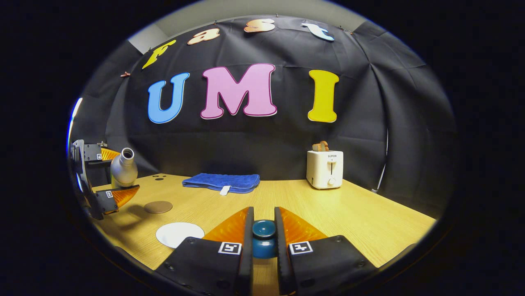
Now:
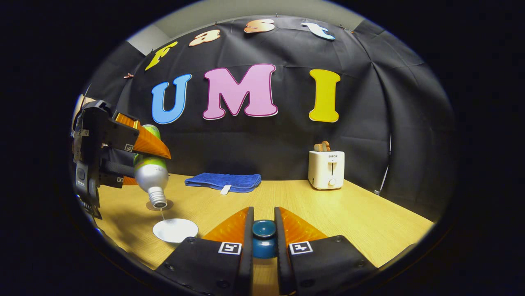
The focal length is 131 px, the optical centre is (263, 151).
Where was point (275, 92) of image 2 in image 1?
[274, 92]
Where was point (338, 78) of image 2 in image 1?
[336, 79]
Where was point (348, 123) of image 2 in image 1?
[346, 123]
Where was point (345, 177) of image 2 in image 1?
[344, 177]
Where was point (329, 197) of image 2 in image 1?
[328, 196]
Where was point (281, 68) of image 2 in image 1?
[280, 68]
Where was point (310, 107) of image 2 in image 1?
[309, 108]
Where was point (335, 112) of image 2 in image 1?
[333, 112]
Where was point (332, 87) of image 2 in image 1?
[331, 87]
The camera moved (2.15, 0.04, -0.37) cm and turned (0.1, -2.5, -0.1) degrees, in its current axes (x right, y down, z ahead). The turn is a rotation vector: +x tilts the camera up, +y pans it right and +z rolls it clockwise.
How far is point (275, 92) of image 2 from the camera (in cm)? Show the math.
Match in image 1: (274, 92)
Lens distortion: too large to triangulate
Estimated depth ≈ 55.7 cm
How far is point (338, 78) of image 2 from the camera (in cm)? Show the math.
Match in image 1: (336, 79)
Lens distortion: too large to triangulate
Estimated depth ≈ 48.4 cm
